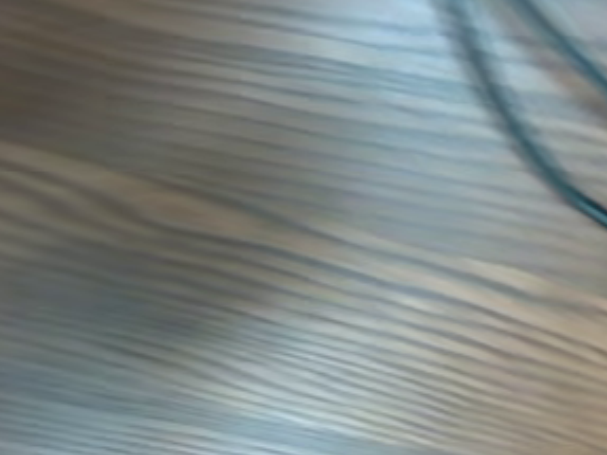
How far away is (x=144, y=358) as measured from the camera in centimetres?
22.4

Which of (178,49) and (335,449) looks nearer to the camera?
(178,49)

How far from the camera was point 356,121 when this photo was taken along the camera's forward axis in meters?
0.207

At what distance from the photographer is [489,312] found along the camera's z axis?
22.7 cm

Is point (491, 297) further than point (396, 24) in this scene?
Yes

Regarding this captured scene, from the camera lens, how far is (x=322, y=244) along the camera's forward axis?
21.7cm

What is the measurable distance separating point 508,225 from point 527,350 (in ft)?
0.155

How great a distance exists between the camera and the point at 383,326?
226mm

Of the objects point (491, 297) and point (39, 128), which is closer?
point (39, 128)

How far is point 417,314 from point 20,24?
14.2 centimetres

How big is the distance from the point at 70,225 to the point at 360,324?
3.69 inches

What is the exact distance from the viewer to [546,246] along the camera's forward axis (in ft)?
0.726

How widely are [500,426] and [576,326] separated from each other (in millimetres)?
46

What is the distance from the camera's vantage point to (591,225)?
22.0 centimetres

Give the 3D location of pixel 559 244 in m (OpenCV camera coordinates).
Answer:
(0.085, 0.005, 0.221)

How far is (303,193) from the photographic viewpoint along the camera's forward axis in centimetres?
21.2

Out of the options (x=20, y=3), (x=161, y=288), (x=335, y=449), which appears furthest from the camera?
(x=335, y=449)

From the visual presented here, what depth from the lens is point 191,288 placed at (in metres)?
0.218

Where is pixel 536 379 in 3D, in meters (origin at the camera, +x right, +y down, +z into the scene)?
(0.083, 0.054, 0.236)

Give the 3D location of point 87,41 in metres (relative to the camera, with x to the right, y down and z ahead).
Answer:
(-0.057, -0.050, 0.197)

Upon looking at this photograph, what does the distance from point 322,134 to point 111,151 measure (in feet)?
0.199

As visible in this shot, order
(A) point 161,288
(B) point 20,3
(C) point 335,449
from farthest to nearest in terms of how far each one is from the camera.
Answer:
1. (C) point 335,449
2. (A) point 161,288
3. (B) point 20,3

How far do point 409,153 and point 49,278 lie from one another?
0.376ft
